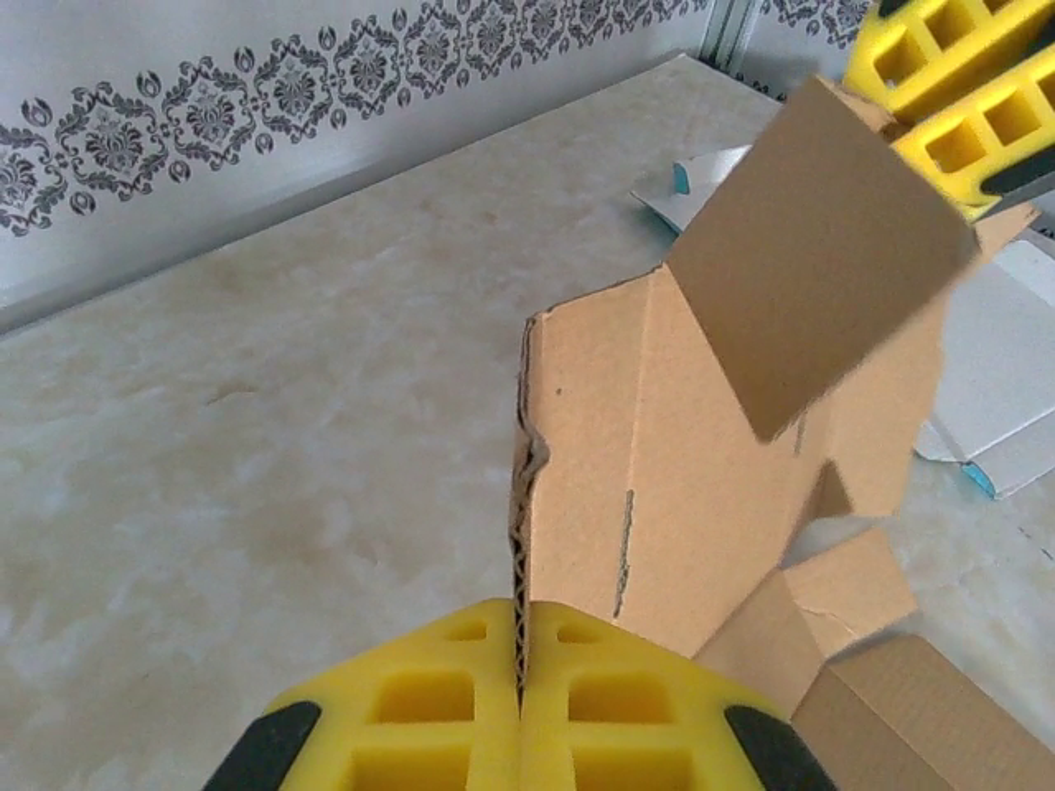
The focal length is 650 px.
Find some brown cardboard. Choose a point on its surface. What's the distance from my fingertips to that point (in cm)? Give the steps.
Where the fingertips would meet: at (522, 637), depth ≈ 9.4 cm
Brown cardboard: at (892, 717), depth ≈ 27.9 cm
Ahead = object depth - fingertip depth = 27.9 - 9.4 = 18.5 cm
Right of the fingertips ≈ 16.3 cm
Down from the fingertips ≈ 10.4 cm
Distance = sqrt(ahead^2 + right^2 + down^2) = sqrt(18.5^2 + 16.3^2 + 10.4^2) = 26.8 cm
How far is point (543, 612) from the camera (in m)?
0.087
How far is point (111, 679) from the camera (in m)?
0.266
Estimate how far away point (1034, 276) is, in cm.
50.2
